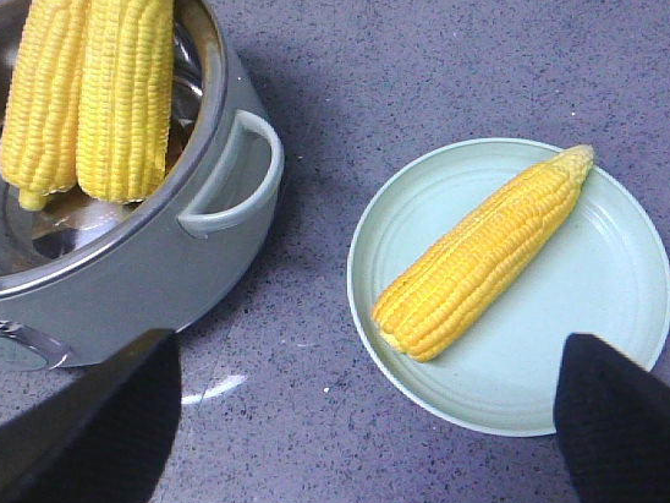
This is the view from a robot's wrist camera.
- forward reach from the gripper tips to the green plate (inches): 10
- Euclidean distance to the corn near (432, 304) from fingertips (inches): 9
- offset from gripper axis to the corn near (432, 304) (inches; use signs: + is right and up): 1, -4
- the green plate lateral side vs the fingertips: right
